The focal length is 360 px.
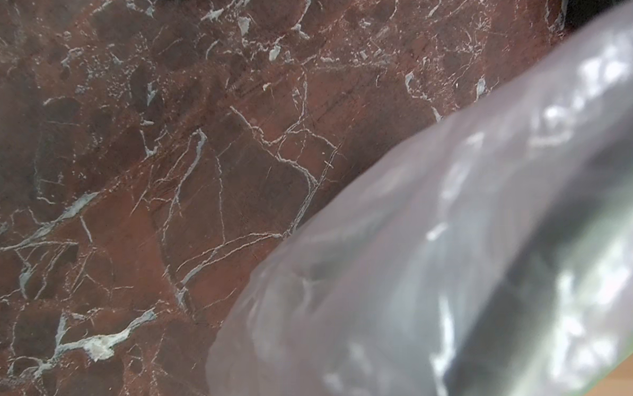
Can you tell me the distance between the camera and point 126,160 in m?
0.294

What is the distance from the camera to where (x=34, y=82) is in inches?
11.26

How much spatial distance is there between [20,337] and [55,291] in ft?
0.159

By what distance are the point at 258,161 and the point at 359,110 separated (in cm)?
9.5

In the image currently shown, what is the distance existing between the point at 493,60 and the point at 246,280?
278 millimetres

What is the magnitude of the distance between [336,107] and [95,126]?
0.199 metres

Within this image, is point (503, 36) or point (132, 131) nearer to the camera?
point (132, 131)

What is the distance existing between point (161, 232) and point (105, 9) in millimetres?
172

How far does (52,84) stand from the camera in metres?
0.287

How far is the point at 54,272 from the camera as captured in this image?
29.1 cm

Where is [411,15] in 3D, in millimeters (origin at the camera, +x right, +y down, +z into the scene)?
(79, -143, 312)

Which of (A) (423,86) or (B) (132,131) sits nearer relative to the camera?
(B) (132,131)

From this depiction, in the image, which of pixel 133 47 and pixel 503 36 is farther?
pixel 503 36

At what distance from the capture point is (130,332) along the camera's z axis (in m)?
0.297

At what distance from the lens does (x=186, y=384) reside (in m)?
0.302

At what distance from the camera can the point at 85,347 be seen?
0.294 metres

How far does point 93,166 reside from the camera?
29.2 cm

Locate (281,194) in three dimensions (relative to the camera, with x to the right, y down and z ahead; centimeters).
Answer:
(-3.0, -0.2, 30.6)

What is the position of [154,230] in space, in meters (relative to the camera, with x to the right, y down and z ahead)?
(-0.138, 0.026, 0.297)

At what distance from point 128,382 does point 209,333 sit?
0.081m

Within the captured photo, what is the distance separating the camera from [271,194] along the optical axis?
305 mm
